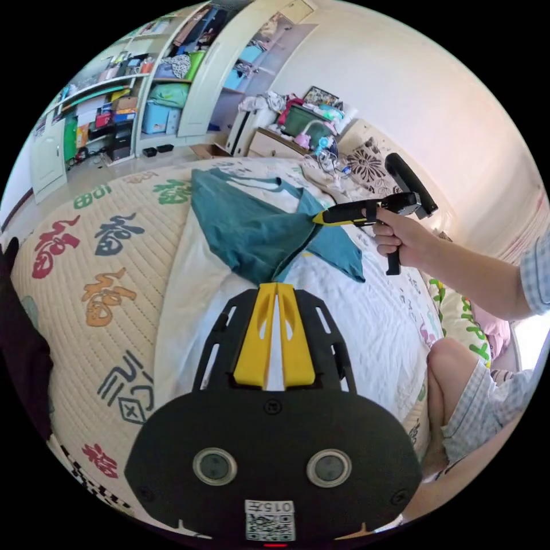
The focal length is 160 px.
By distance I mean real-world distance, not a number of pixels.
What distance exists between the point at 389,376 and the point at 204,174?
1.962ft

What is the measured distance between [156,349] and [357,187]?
136.5cm

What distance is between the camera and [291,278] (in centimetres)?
26.7

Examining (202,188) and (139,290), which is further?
(202,188)

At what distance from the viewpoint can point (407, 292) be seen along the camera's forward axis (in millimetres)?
506

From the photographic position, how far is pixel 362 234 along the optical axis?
0.59 m

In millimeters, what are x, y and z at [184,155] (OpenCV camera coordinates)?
(-1041, -1383, 1283)

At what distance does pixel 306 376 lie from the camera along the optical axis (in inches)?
2.39

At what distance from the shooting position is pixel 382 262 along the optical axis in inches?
20.61

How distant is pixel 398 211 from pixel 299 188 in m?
0.41

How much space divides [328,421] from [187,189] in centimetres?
40.5

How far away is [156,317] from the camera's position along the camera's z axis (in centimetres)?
14.1

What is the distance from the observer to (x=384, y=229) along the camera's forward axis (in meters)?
0.19

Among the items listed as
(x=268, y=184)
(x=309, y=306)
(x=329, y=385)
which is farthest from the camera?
(x=268, y=184)

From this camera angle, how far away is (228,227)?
0.25 metres

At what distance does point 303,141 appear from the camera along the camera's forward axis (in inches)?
43.22

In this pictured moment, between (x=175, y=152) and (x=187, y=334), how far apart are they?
2152 mm

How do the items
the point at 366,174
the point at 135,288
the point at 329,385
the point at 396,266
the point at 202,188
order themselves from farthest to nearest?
the point at 366,174
the point at 202,188
the point at 396,266
the point at 135,288
the point at 329,385

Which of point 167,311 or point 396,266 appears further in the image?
point 396,266

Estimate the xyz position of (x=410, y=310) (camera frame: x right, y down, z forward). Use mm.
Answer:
(453, 106, 433)

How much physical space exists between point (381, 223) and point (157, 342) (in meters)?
0.32

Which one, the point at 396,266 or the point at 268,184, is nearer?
the point at 396,266

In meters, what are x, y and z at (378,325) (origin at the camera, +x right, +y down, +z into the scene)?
(0.216, 0.098, 0.299)
